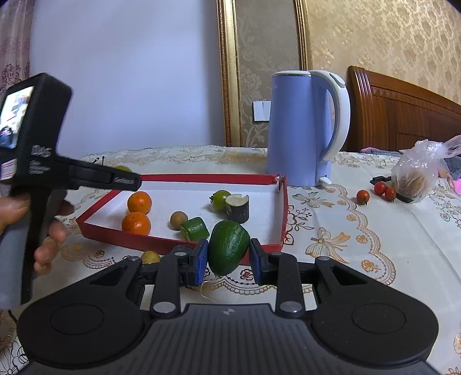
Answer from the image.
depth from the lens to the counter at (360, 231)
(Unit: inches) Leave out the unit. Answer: 10.7
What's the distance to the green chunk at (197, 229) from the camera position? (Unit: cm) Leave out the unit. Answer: 27.1
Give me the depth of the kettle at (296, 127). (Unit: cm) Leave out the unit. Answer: 37.9
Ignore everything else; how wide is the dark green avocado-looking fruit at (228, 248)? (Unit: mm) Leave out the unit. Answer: 25
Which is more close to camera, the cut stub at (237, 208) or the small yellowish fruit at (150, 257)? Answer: small yellowish fruit
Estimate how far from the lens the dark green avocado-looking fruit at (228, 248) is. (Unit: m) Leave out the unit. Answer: 0.131
